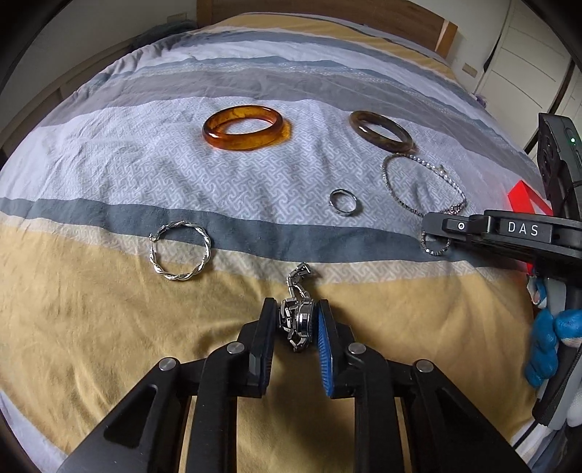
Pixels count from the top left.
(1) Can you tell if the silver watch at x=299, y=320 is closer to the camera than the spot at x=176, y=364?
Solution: No
